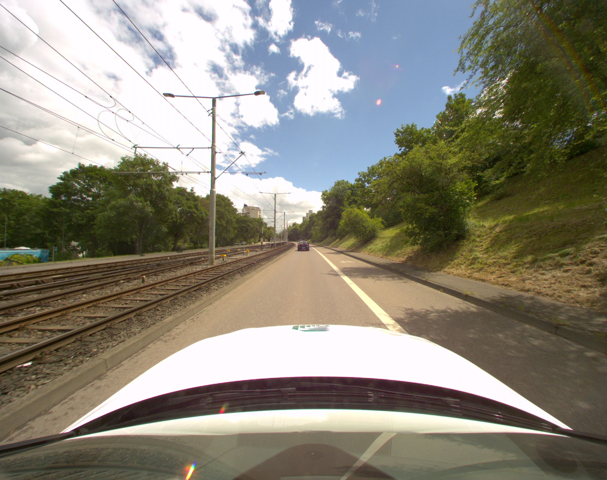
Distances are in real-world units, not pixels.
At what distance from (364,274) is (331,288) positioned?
10.7ft

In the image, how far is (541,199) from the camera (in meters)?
12.2

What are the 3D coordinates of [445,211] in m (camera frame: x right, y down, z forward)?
(7.07, -1.40, 11.61)

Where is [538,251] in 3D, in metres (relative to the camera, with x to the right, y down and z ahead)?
(7.00, 0.38, 6.88)

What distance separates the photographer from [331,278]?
9135 mm

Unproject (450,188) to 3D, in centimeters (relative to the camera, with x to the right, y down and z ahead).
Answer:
(704, -243, 1122)

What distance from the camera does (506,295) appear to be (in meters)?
5.44

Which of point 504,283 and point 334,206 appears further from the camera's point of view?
point 334,206

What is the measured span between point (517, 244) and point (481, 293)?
12.3 ft

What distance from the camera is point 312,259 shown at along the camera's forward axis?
18159 mm

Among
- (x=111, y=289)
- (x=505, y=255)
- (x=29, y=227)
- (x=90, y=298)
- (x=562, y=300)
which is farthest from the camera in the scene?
(x=29, y=227)

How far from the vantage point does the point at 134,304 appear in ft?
18.3

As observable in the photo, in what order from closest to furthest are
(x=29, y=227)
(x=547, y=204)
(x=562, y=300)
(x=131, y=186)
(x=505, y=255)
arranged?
1. (x=562, y=300)
2. (x=505, y=255)
3. (x=547, y=204)
4. (x=131, y=186)
5. (x=29, y=227)

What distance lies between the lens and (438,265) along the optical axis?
393 inches

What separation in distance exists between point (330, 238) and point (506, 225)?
58153 millimetres

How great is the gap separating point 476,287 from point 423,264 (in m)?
4.82

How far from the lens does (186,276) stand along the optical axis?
9.33 m

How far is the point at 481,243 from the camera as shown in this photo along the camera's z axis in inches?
375

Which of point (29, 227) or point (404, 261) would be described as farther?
point (29, 227)

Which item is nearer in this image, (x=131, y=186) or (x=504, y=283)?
(x=504, y=283)

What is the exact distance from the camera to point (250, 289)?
7261 millimetres

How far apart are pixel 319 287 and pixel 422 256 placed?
7599 millimetres

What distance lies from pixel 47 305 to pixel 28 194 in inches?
3498
